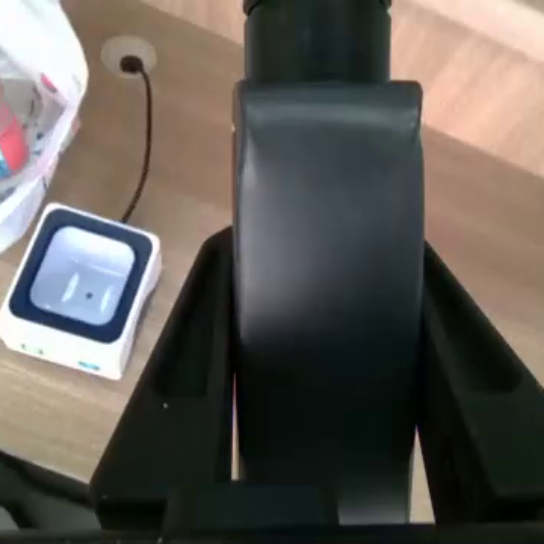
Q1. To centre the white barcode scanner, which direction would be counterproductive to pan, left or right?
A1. Right.

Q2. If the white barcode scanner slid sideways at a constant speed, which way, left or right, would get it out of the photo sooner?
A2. Left.

